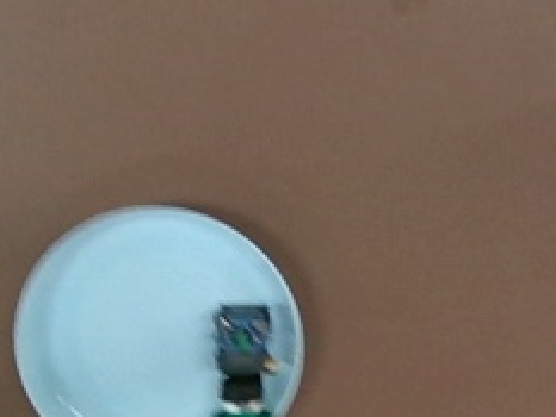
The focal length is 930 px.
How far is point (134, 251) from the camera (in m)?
0.609
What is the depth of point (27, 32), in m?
0.584
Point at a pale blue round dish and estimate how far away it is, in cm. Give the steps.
Pixel: (122, 301)
Edges: (15, 343), (304, 343)
Span in pixels = 304 − 15 = 289 px
Real span ≈ 18.9 cm
Distance from the camera = focal length × real span ÷ span in pixels = 930 × 18.9 ÷ 289 = 60.8 cm
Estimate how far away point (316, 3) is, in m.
0.592
